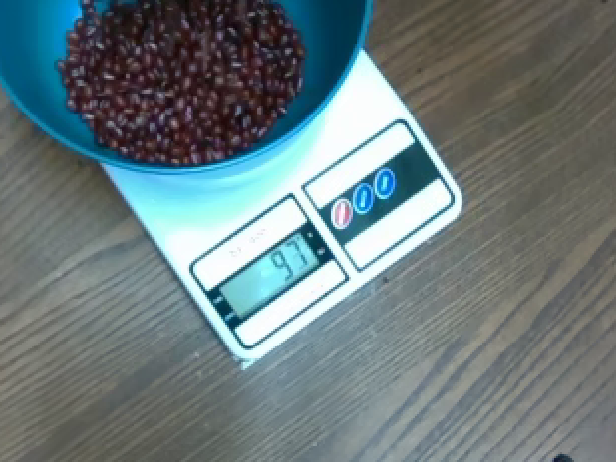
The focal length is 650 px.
**Question:** Where along the depth axis is the scale at pixel (319,235), counting from the camera? Measure in mm. Return JSON.
**Answer:** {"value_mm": 350}

**Question:** What's the distance between the surface at (244,401) and the scale at pixel (319,235)? Measure in mm. Return JSON.
**Answer:** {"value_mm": 99}

**Question:** I want to know how far the surface at (451,411) is from the camera. Measure in mm. Return JSON.
**Answer:** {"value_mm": 366}

**Question:** distance from camera to the bowl at pixel (20,16)? Measure in mm. Return JSON.
**Answer:** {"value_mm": 293}

